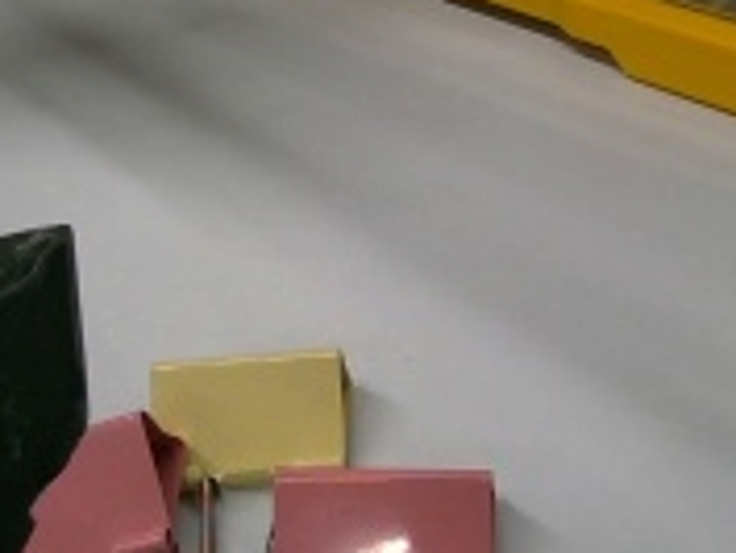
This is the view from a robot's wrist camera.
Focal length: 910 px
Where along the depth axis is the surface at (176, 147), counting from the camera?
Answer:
0.300 meters
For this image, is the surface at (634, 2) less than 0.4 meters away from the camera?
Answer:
Yep
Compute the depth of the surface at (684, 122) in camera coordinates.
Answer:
0.276 meters
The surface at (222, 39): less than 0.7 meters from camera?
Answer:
Yep
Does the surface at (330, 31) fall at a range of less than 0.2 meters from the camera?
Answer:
Nope
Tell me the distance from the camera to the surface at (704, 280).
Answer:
0.225 meters
